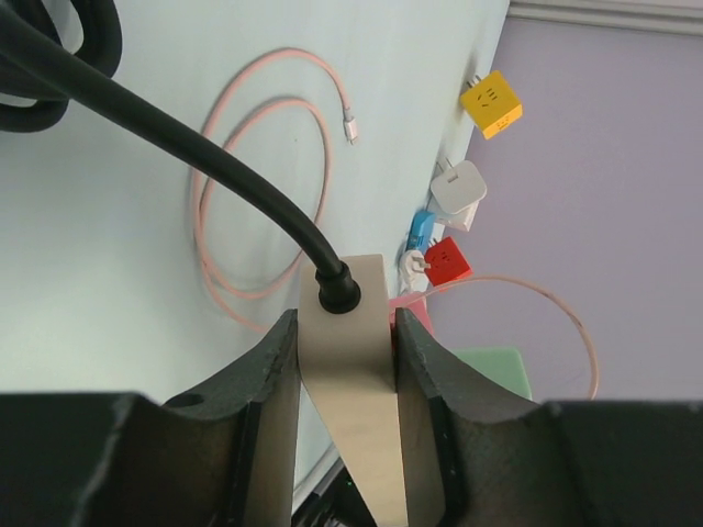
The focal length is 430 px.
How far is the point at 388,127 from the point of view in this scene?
0.381m

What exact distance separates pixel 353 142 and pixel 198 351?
0.187 metres

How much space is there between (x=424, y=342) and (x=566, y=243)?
727mm

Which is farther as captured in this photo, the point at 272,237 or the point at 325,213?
the point at 325,213

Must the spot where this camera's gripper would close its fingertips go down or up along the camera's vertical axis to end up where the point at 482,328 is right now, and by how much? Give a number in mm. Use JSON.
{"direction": "down", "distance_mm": 102}

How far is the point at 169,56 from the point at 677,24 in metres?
0.758

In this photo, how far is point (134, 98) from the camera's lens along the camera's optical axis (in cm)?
7.8

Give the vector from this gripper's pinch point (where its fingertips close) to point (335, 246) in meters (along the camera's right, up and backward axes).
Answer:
(-0.015, 0.035, -0.209)

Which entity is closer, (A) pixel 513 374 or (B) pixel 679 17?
(A) pixel 513 374

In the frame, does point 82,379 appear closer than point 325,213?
Yes

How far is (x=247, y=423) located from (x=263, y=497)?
2.0 cm

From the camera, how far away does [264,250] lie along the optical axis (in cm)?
26.2

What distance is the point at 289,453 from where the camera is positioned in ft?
0.354

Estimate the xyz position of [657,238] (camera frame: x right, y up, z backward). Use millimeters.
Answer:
(489, 46, -687)

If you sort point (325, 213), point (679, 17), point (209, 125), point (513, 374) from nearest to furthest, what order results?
point (513, 374), point (209, 125), point (325, 213), point (679, 17)

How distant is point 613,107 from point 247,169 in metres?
0.771

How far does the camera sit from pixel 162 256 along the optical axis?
189mm

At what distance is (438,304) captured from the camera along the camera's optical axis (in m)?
0.854

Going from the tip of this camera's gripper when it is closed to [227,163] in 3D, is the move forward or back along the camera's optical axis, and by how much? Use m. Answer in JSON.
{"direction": "back", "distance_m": 0.059}

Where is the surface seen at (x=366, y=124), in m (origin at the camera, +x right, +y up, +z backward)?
(0.009, 0.112, -0.338)

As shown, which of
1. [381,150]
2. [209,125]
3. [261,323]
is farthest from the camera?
[381,150]

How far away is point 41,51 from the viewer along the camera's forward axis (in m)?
0.067

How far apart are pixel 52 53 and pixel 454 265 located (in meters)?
0.584

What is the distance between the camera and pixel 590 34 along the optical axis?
26.72 inches

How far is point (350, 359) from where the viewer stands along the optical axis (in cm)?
12.1

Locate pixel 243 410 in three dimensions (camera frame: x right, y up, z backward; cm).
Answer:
(-1.8, -2.3, -6.8)

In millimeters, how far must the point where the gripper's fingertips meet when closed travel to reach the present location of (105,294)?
99
